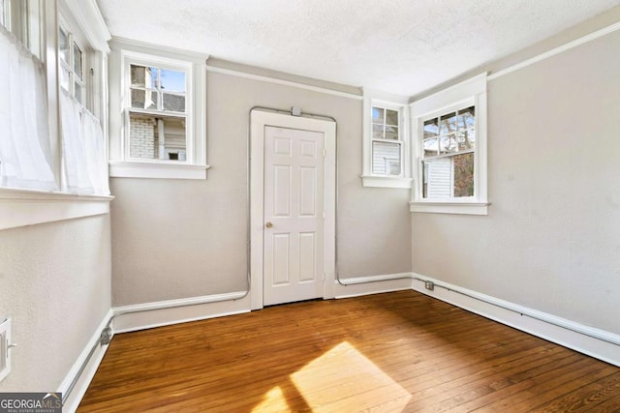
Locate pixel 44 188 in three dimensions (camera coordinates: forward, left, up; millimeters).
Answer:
(1300, 1230, 85)

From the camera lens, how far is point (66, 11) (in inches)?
73.4

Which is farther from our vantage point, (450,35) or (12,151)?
(450,35)

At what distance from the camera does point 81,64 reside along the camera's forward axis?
2291mm

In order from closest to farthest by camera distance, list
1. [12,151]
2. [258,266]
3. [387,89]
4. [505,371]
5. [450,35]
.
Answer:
[12,151] < [505,371] < [450,35] < [258,266] < [387,89]

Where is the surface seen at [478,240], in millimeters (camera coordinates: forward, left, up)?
(3182, -1904, -384)

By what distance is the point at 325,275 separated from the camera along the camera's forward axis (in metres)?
3.59

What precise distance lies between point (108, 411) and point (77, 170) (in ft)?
4.78

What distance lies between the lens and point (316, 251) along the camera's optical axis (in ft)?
11.7

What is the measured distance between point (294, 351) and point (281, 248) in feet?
4.16

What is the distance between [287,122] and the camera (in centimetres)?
335

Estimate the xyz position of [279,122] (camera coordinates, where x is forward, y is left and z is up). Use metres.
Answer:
(3.31, 0.36, 0.99)

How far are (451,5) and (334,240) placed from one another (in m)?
2.59

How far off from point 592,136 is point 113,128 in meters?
4.19

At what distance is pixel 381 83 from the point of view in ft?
12.0

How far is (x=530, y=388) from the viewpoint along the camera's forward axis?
1.88 meters

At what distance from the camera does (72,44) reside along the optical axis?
1990 millimetres

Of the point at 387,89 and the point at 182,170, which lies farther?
the point at 387,89

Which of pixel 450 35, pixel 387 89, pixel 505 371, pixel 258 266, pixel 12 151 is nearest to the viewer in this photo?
pixel 12 151

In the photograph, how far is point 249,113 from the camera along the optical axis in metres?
3.18

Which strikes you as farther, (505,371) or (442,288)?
(442,288)

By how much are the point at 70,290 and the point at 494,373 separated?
287cm

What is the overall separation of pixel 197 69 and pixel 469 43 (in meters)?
2.71
